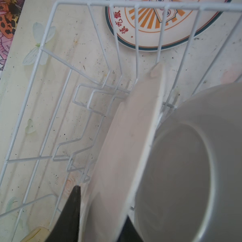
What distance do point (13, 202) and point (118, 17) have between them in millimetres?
434

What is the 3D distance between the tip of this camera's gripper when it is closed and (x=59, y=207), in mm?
224

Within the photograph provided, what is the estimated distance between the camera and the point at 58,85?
273 millimetres

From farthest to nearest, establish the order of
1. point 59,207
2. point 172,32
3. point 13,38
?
point 13,38
point 59,207
point 172,32

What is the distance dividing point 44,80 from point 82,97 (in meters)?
0.11

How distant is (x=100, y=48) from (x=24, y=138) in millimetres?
256

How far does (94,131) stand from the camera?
0.25 m

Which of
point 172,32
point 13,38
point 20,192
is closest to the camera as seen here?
point 172,32

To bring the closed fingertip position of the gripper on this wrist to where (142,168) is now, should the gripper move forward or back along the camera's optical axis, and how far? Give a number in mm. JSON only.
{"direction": "back", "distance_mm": 32}

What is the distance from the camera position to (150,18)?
0.23 m

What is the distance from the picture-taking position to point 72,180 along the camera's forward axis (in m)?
0.25

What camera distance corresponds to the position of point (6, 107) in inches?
12.22

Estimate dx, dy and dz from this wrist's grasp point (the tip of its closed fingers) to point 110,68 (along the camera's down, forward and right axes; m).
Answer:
(-0.137, 0.149, 0.000)

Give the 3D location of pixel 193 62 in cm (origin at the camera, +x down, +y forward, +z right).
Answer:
(-7.8, 21.5, 10.0)

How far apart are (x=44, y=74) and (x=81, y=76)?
10.1 cm

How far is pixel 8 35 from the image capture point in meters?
0.33

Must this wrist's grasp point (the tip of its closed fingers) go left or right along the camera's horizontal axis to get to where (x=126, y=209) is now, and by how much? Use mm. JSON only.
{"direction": "right", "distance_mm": 22}

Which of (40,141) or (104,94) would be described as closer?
(104,94)

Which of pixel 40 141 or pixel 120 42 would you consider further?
pixel 40 141

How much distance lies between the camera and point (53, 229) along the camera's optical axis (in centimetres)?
5.9

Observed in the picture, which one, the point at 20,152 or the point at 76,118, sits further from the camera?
the point at 20,152

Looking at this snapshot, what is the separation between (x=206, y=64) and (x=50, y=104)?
0.918 feet

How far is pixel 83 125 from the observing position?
0.25 m

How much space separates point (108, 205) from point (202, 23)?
23.6 centimetres

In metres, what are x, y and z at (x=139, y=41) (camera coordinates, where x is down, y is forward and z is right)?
(-0.123, 0.232, 0.028)

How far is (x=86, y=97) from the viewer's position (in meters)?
0.26

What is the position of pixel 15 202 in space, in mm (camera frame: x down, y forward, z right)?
(182, 285, -251)
